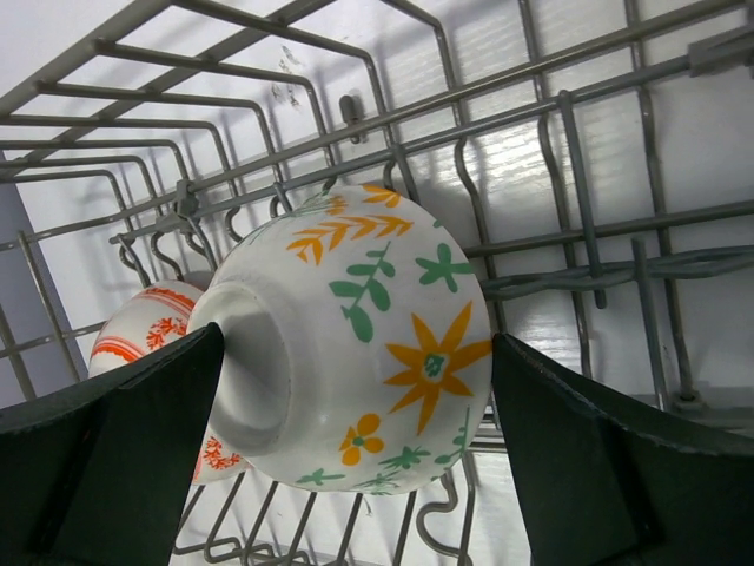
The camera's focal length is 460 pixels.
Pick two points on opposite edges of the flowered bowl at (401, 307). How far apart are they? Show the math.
Real span ~ 9.1 cm
Edges: (303, 203), (360, 491)
Span in pixels = sqrt((360 - 303)**2 + (491 - 203)**2) = 294 px
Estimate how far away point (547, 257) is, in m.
0.17
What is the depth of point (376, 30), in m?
0.18
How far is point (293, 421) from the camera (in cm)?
12.1
